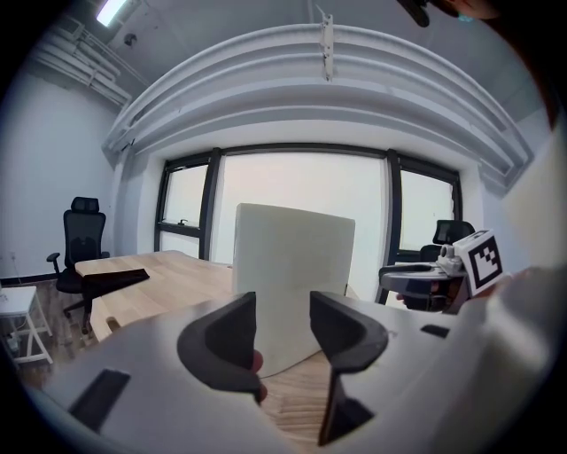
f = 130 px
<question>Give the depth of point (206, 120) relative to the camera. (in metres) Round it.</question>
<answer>The depth is 0.97 metres.</answer>
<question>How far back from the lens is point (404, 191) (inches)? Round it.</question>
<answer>Somewhere near 36 inches.</answer>
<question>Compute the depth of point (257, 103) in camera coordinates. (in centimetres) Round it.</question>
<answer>Point (257, 103) sits about 85 centimetres away.</answer>
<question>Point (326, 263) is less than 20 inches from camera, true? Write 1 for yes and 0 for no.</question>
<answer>1</answer>
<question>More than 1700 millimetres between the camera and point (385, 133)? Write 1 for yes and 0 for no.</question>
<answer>0</answer>
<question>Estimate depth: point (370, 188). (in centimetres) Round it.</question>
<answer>About 100 centimetres.</answer>
